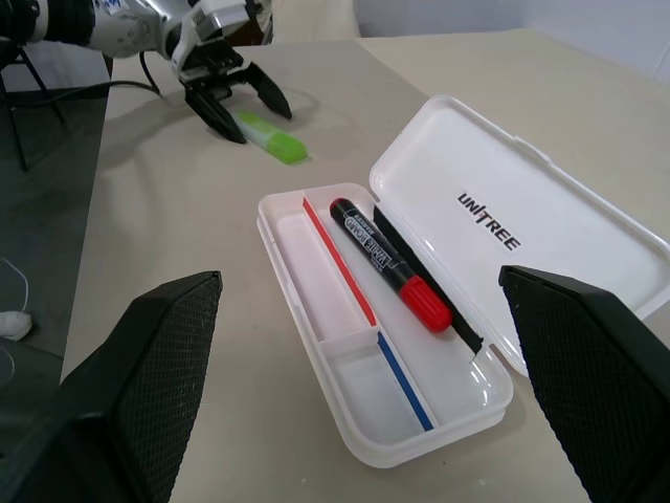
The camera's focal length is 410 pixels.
Q1. Please compare pixel (292, 474) and pixel (438, 389) and say which is nearer to the camera.
A1. Pixel (292, 474)

Q2. Please compare pixel (499, 205) and pixel (292, 116) and say which is nearer to the camera.
A2. Pixel (499, 205)

Q3. Please compare pixel (416, 393) and pixel (474, 272) and say which is nearer to the camera.
A3. Pixel (416, 393)

Q4. How far is pixel (117, 122) from me, looking through this camera (centimeters)?
A4. 44.7 cm

Q5. I want to know how far pixel (117, 122) is from pixel (474, 272). Give it in centimeters.
A5. 40.3 cm

